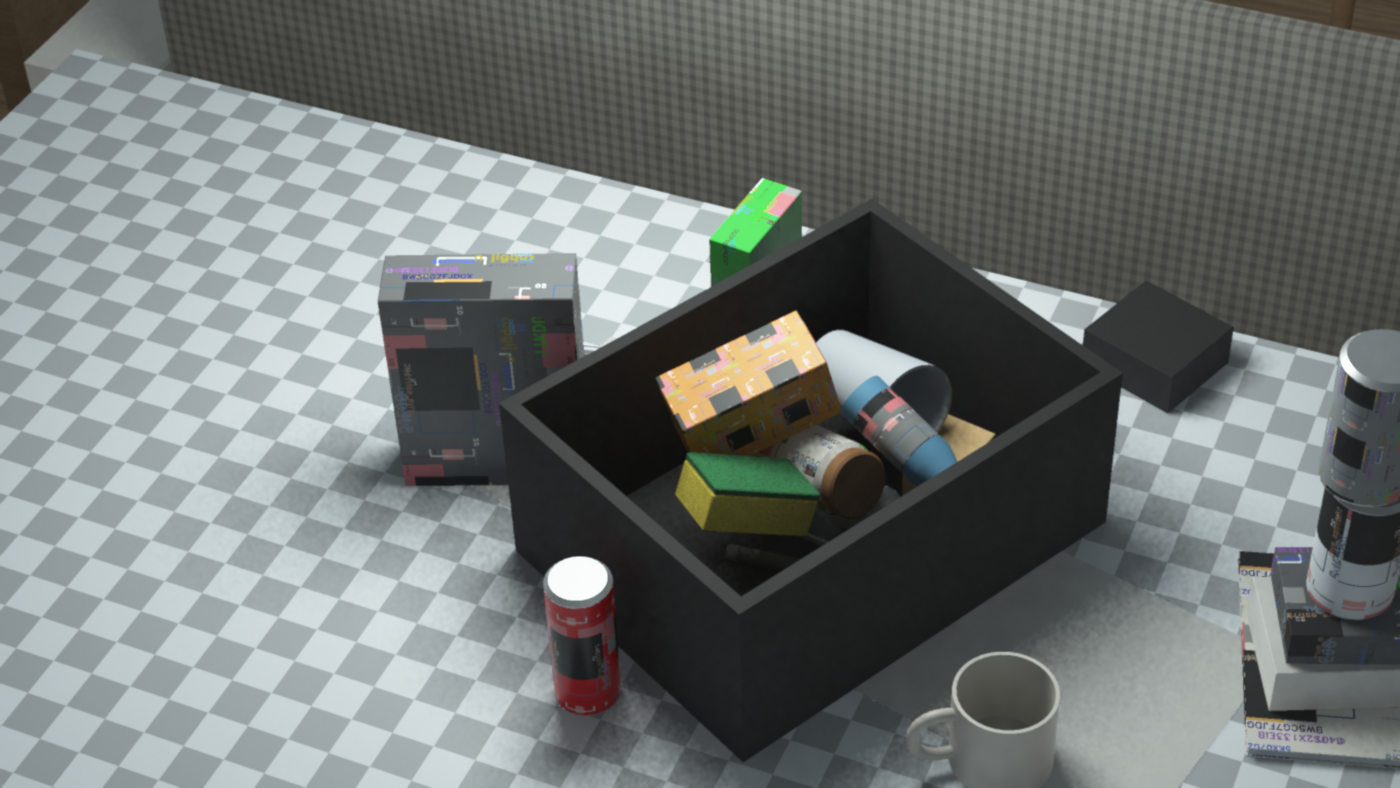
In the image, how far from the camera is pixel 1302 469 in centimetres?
217.1

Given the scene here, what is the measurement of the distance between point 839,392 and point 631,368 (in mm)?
181

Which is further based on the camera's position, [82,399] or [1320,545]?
[82,399]

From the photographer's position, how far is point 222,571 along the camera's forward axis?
2.119m

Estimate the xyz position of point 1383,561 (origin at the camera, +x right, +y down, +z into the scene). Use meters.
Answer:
(0.510, 0.125, 1.878)

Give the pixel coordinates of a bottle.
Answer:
(897, 431)

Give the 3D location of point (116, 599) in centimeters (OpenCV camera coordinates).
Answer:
(-48.6, 17.1, 209.9)

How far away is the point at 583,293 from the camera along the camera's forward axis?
2.372 metres

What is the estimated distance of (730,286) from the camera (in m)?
2.110

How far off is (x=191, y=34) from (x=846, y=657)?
127.9cm

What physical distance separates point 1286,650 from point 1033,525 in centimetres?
23.2

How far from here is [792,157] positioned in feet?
8.559

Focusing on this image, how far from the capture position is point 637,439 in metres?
2.135

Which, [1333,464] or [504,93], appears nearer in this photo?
[1333,464]

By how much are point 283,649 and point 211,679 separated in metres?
0.063

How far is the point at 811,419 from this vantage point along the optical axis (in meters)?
2.049

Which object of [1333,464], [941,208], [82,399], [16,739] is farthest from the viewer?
[941,208]

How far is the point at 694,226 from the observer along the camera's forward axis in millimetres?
2441
